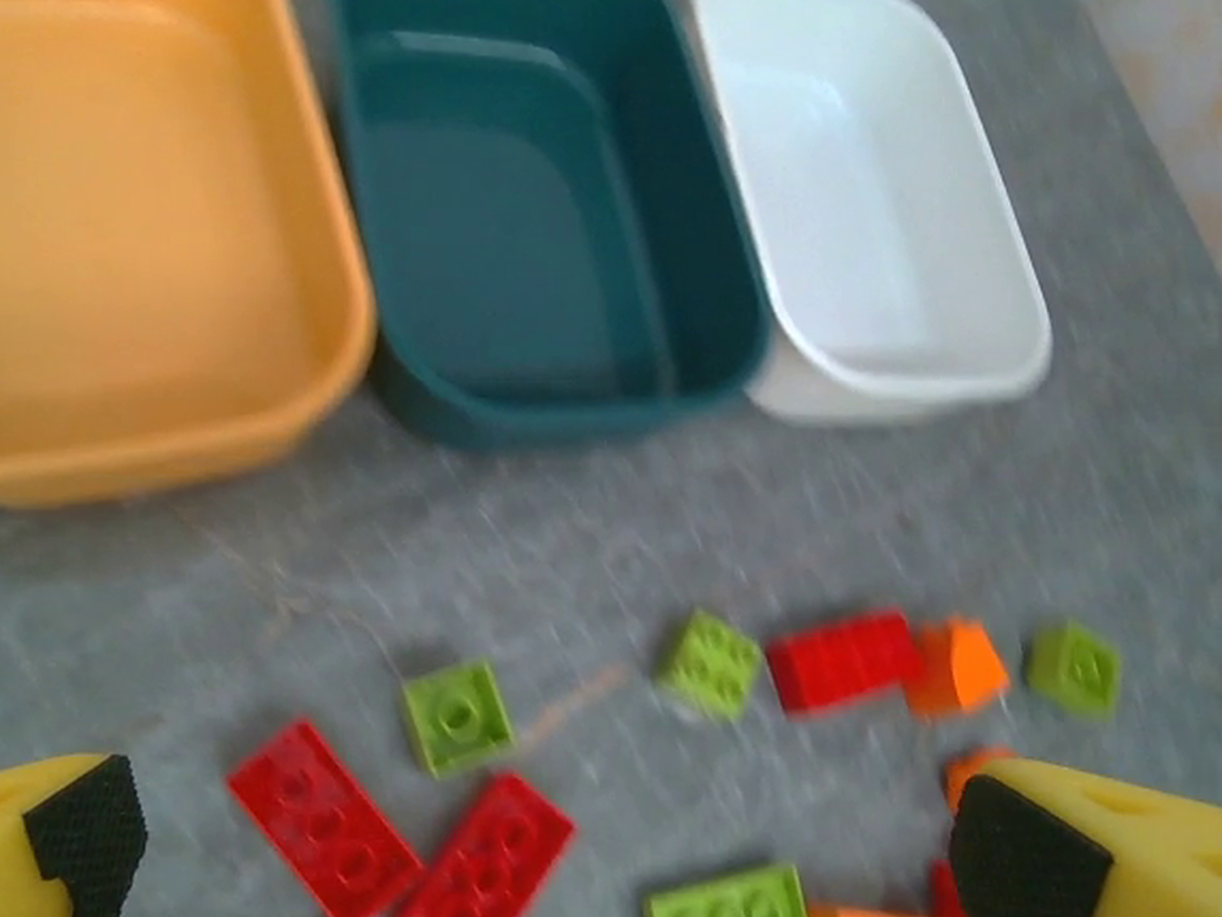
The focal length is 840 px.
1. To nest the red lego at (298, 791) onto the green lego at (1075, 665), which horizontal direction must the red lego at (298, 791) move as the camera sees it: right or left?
right
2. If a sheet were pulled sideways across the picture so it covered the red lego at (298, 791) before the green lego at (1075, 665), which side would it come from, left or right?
left
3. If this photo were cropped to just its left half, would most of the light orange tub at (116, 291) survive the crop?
yes
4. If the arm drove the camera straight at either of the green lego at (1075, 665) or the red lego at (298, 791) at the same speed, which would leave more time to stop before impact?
the green lego
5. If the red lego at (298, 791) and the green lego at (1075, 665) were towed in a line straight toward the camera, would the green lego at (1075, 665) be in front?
no
